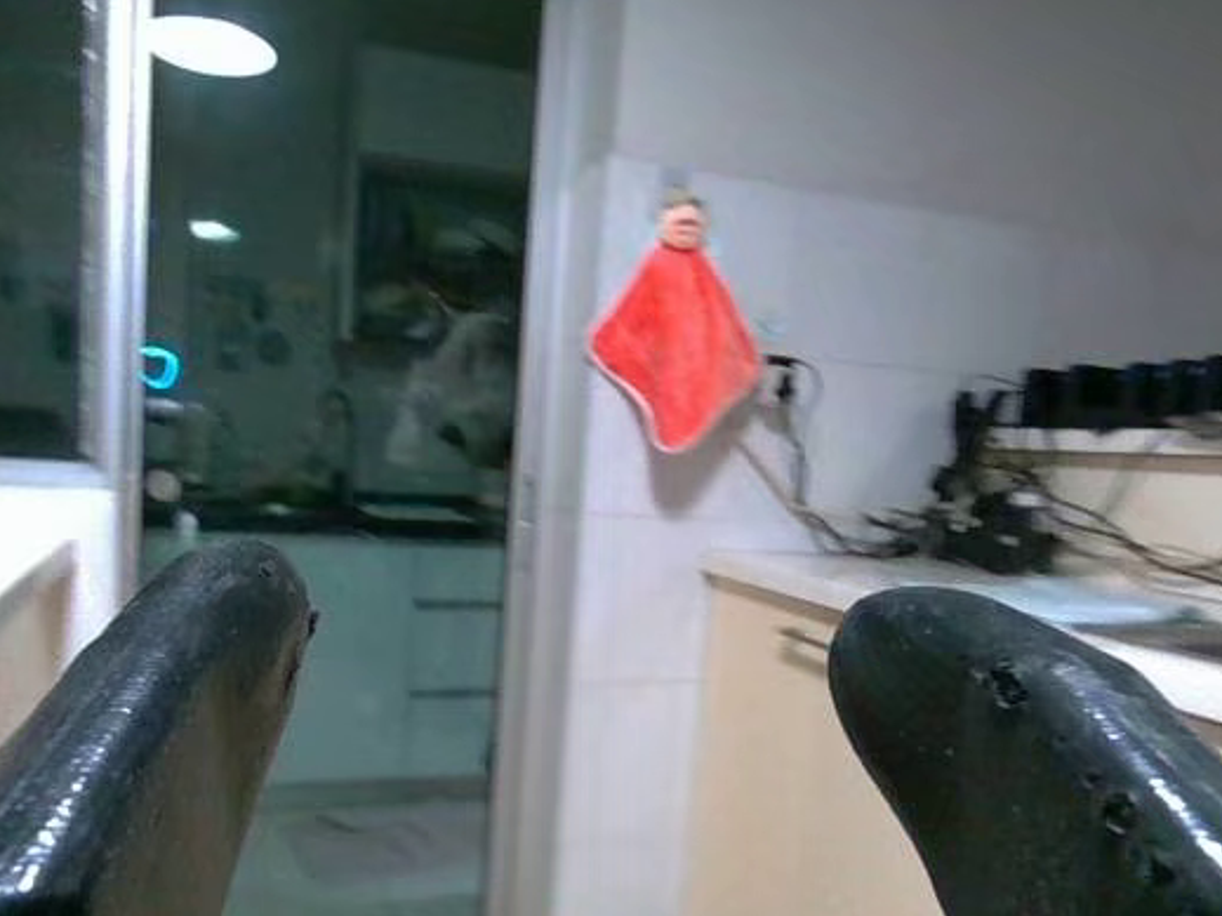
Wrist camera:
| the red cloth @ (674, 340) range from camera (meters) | 1.27 |
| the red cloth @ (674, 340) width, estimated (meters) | 0.19 |
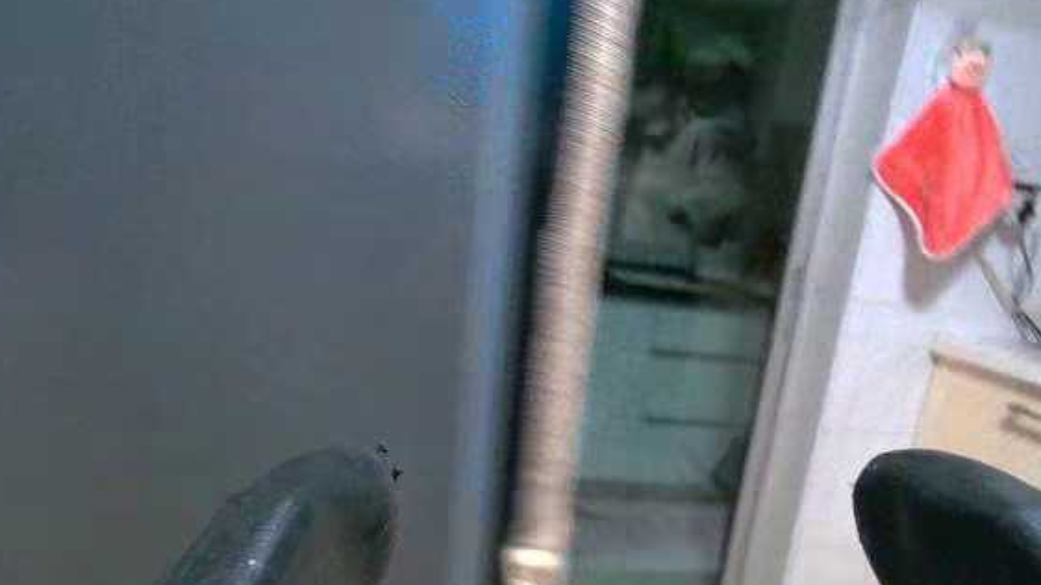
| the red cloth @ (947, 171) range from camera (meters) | 1.21 |
